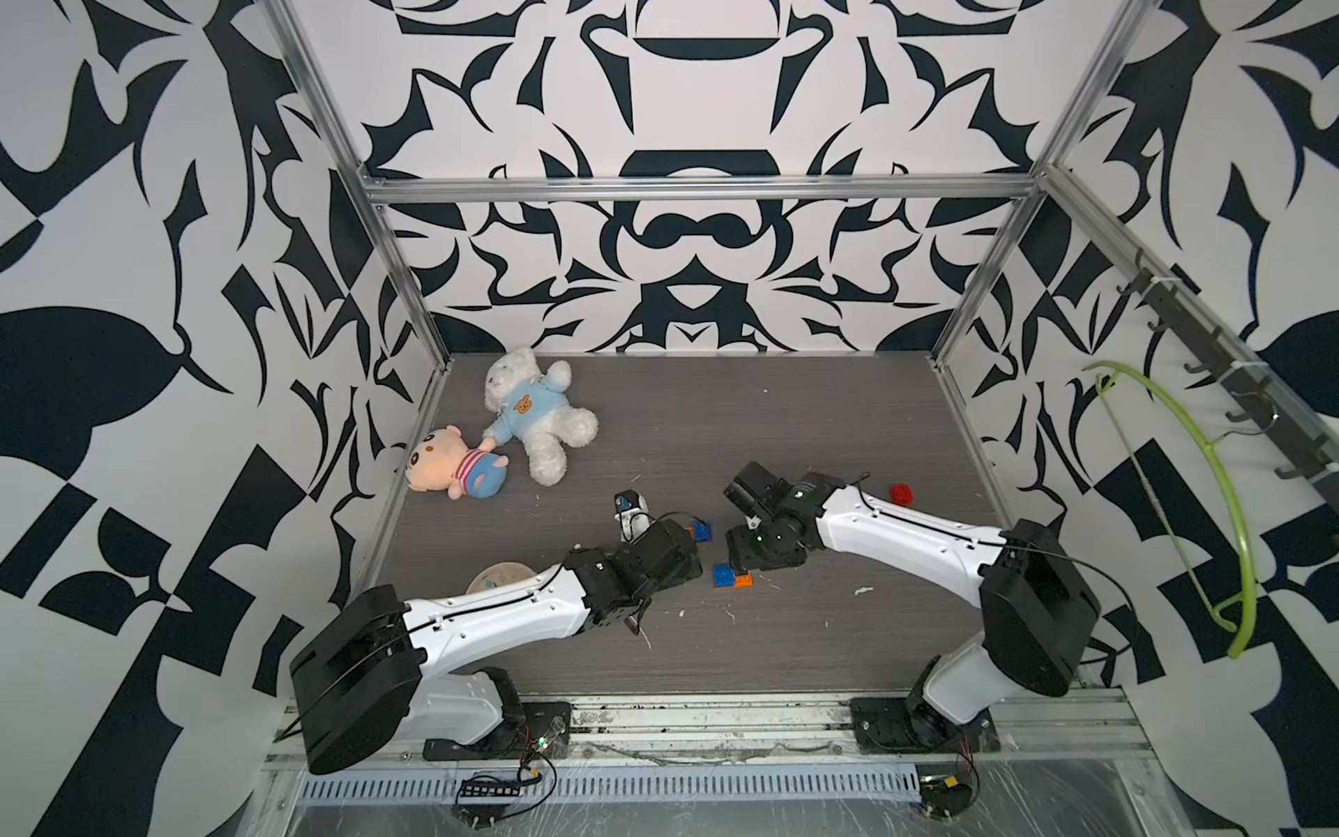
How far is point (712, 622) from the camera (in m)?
0.856
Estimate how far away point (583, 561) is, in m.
0.595
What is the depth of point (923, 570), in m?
0.520
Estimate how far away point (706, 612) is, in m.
0.864
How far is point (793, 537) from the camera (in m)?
0.620
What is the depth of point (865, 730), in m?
0.749
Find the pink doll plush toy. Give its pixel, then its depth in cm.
(480, 473), 93.8 cm
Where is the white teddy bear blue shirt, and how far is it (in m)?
(544, 421), 1.016 m
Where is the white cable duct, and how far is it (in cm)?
(735, 786), 71.5 cm
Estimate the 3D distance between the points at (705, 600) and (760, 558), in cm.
16.5
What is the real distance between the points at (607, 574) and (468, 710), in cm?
20.4
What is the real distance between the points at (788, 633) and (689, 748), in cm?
22.5
